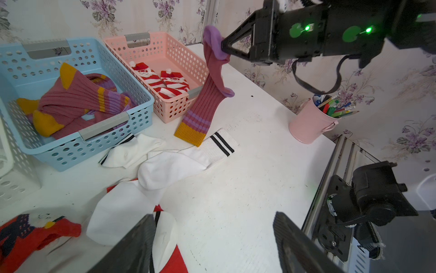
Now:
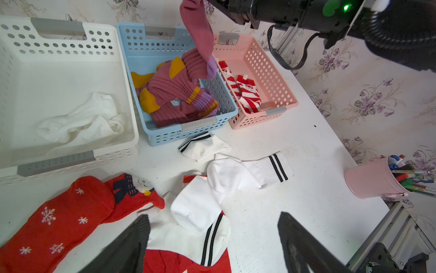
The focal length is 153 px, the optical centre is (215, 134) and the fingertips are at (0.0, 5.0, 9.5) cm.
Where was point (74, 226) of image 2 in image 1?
out of view
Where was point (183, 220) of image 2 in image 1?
[108, 238]
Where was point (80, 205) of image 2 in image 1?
out of view
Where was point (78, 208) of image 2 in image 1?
out of view
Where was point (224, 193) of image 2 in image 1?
[161, 189]
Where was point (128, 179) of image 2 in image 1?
[22, 219]
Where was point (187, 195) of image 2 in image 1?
[106, 207]
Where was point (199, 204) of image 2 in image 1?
[124, 211]
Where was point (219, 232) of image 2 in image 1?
[158, 232]
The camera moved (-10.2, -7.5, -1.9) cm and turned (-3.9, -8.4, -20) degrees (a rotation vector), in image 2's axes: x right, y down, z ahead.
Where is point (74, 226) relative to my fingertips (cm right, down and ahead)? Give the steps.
Match in image 1: out of view, so can't triangulate
Estimated depth ≈ 23.0 cm
Right of the camera ≈ -21.2 cm
Down from the camera ≈ 13.0 cm
Offset = (right, down, depth) − fingertips = (-21.2, 13.0, 23.0) − (0.0, 5.0, 9.5) = (-21.2, 8.0, 13.5) cm
Would the fingertips close on that exact spot? no
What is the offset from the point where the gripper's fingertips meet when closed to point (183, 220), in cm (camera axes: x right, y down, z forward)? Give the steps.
Match in image 1: (108, 238)
Lens distortion: small
With the camera's turn undone = (108, 238) rotated by (3.9, 8.4, 20) degrees = (118, 182)
Disparity in x = 118 − 183 = -65 px
Pixels from centre = 118 − 215 = -97 px
Depth = (focal length × move right − pixels from centre × move ahead) / disparity = (153 × (-10.2) − (-97) × (-1.9)) / (-65) = (-1560.6 − 184.3) / (-65) = -1744.9 / (-65) = 26.8 cm
Right of the camera ≈ -5.6 cm
Down from the camera ≈ 14.1 cm
Offset = (right, down, depth) − fingertips = (-5.6, 14.1, 26.8) − (0.0, 5.0, 9.5) = (-5.6, 9.1, 17.3) cm
Would the fingertips close on that exact spot? no
